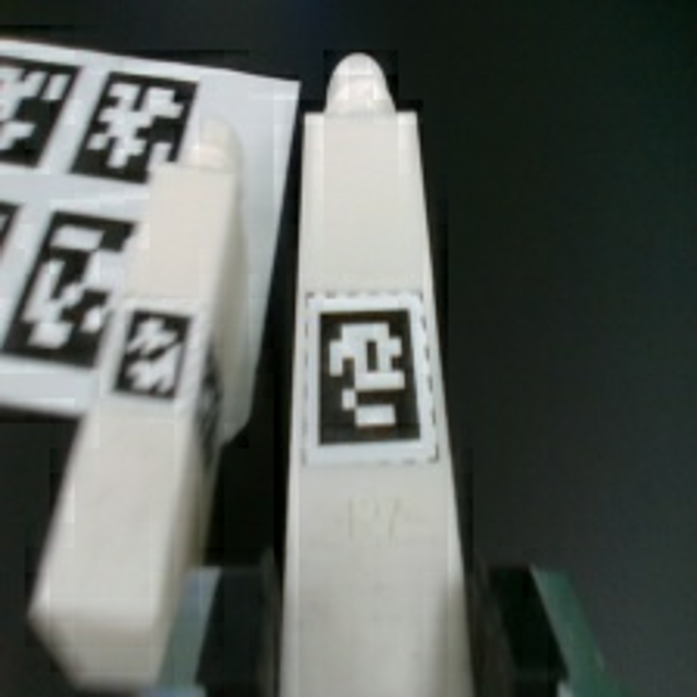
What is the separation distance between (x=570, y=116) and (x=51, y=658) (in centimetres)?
25.6

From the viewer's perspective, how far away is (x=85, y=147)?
0.755ft

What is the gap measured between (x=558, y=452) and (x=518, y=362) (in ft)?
0.082

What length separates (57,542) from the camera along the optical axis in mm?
127

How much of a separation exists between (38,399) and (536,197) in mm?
210

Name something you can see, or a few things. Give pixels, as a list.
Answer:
- white square desk leg (368, 343)

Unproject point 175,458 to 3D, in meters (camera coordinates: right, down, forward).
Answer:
(-0.049, 0.018, 0.137)

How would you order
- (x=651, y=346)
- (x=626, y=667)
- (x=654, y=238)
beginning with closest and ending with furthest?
(x=626, y=667) → (x=651, y=346) → (x=654, y=238)

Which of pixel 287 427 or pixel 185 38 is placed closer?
pixel 287 427

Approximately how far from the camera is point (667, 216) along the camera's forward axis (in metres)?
0.226

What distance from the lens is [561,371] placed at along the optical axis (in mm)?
191

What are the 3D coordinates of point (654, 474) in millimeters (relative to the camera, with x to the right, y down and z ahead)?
(107, 26, 175)

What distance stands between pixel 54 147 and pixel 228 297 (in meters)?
0.117

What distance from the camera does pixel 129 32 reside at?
26.9cm

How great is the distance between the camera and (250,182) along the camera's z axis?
0.739 feet

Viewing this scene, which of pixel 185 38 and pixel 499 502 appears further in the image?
pixel 185 38

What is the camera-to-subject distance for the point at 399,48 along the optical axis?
0.891 feet

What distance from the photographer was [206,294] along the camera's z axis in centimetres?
15.8
